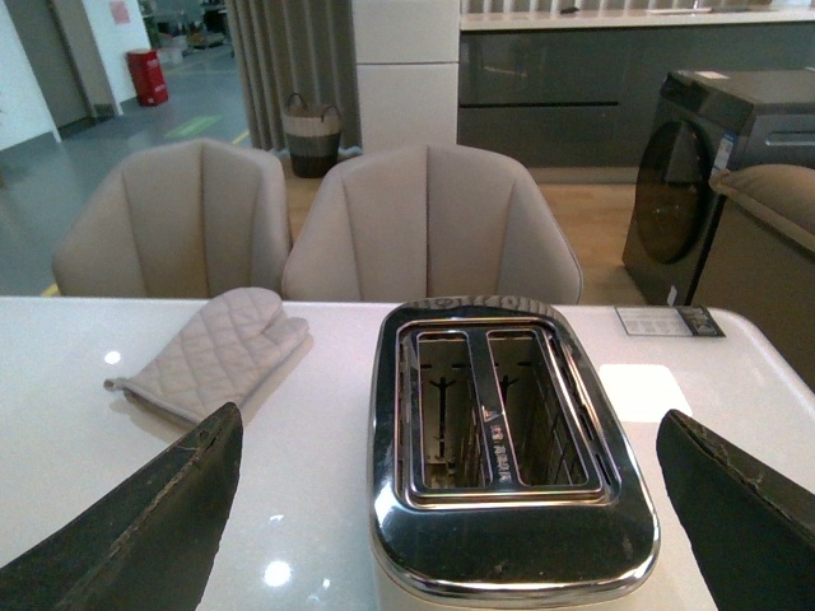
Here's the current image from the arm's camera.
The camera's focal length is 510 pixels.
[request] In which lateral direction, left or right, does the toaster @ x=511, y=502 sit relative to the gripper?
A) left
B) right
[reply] B
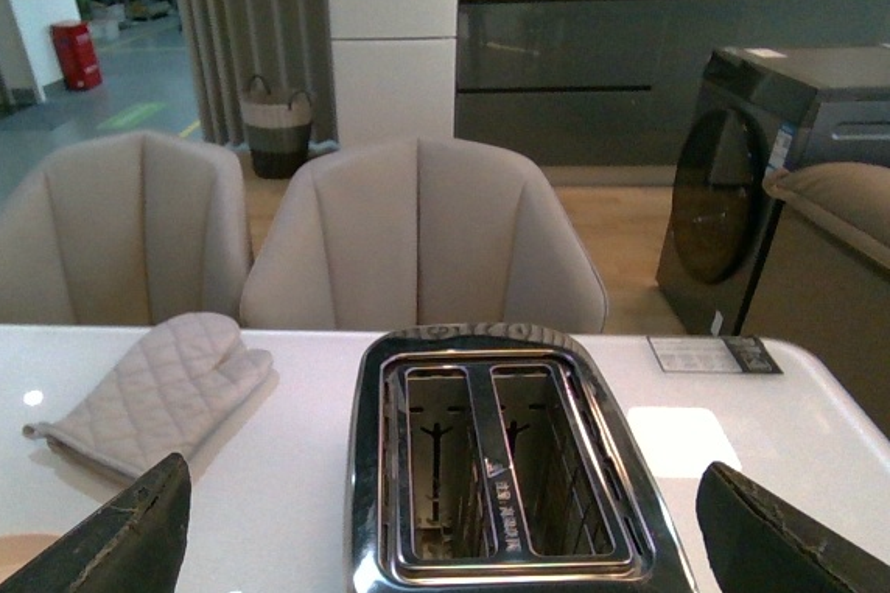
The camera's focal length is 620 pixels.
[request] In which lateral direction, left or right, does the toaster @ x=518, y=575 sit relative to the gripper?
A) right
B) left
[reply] A
